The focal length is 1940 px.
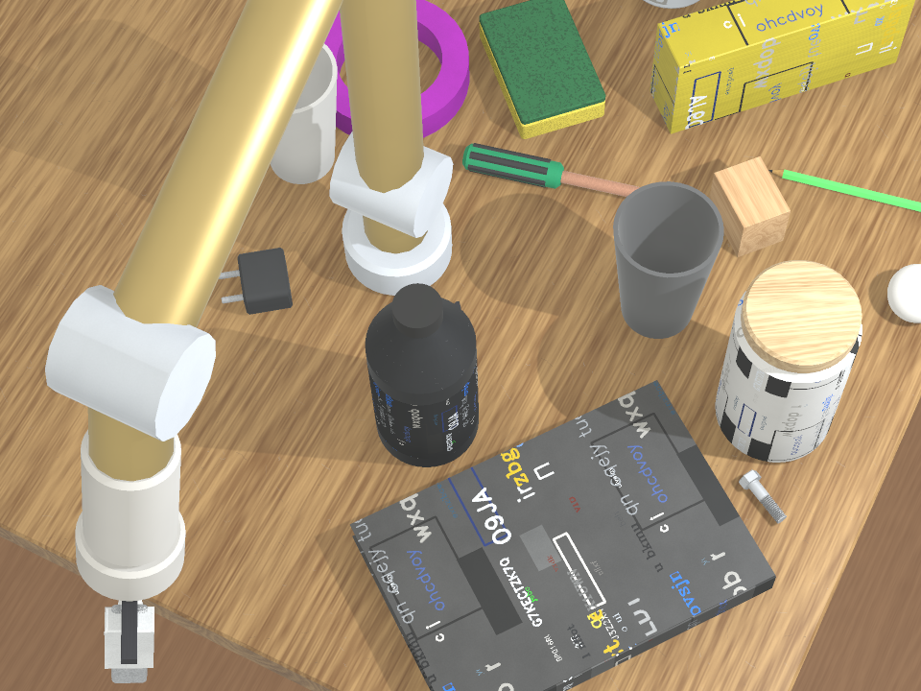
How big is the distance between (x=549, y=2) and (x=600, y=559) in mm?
427

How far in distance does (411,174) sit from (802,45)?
1.009ft

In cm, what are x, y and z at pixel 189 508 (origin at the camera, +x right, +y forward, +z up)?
(-17.7, 127.0, -10.6)

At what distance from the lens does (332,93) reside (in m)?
1.29

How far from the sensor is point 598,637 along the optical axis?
120.2 centimetres

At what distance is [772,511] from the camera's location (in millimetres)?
1251

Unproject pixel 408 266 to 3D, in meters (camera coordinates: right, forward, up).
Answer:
(-0.035, 1.306, 0.053)

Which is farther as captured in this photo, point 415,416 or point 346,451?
point 346,451

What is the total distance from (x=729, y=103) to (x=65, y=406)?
50.8cm

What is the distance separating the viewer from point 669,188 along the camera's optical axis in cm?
124.9

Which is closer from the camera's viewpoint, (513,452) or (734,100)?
(513,452)

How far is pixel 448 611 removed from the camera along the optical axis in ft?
3.97

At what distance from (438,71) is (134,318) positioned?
1.778 feet

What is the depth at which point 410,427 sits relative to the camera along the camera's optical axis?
1.22 metres

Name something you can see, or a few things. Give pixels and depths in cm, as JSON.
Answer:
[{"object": "box", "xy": [767, 53], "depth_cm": 133.7}, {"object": "block", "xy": [749, 206], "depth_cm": 131.3}]

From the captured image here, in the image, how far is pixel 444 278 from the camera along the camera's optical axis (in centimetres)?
134.1

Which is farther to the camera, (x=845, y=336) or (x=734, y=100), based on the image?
(x=734, y=100)

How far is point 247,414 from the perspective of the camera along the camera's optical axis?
4.261ft
